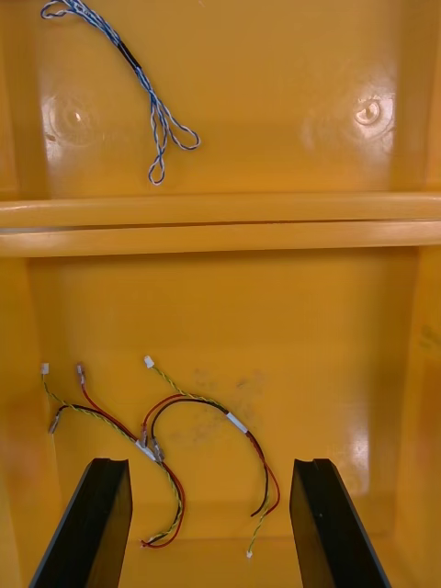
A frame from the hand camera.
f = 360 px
Q: What's the distance to the point at x=19, y=120 from the camera position? (in centimeters) Answer in JSON.
A: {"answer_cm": 25.3}
Q: What's the camera depth reading for the point at x=415, y=21? (in centimeters) Answer in JSON.
A: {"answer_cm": 24.6}
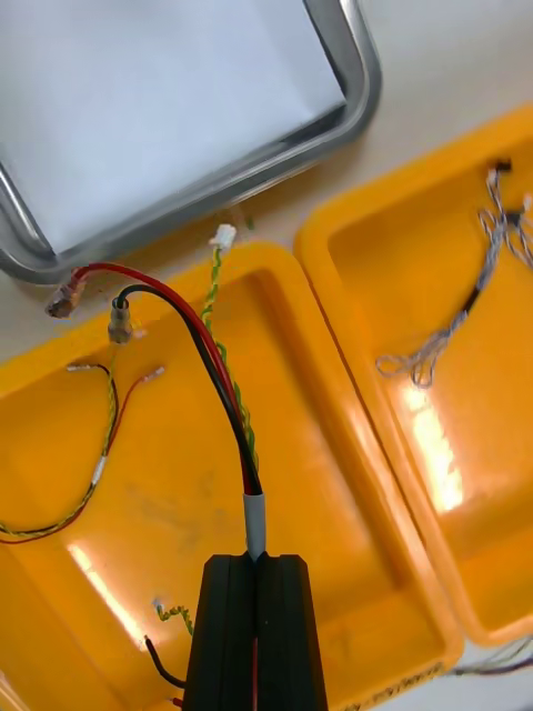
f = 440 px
Q: What's the distance to the point at x=178, y=582 from the camera position? (in centimeters) Answer in JSON.
A: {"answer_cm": 35.5}
Q: What's the camera depth reading for the point at x=428, y=318? (in centimeters) Answer in JSON.
A: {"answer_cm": 32.1}
